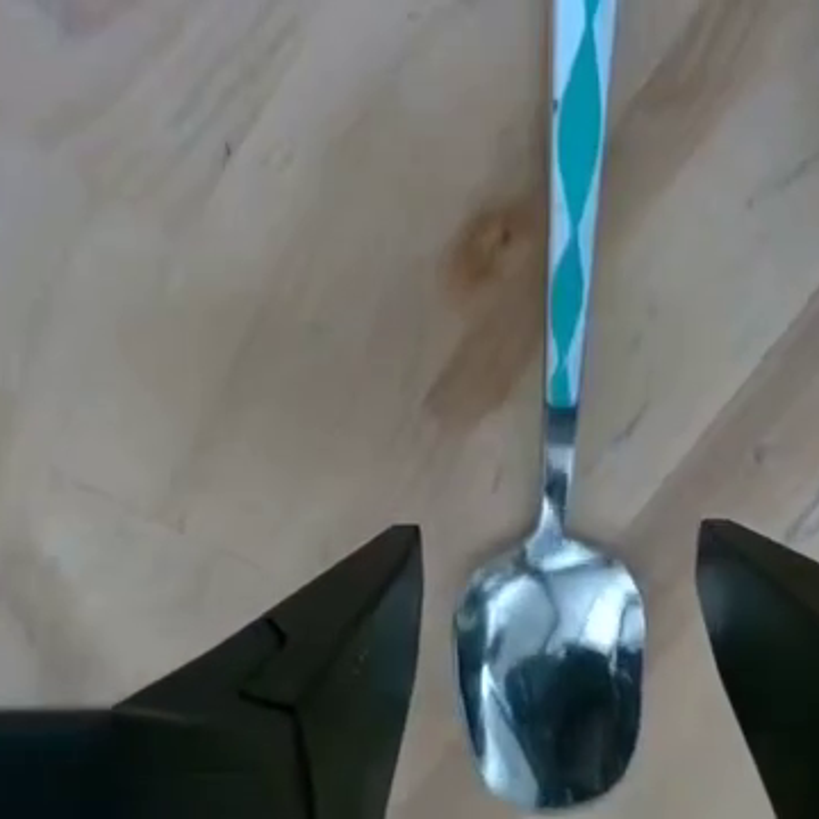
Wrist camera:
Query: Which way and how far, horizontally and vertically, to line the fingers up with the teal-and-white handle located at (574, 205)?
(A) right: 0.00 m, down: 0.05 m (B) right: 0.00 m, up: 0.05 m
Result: B
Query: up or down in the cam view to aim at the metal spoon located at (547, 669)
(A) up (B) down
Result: B
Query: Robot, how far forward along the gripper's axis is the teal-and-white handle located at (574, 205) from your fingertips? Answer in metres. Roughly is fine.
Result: 0.02 m
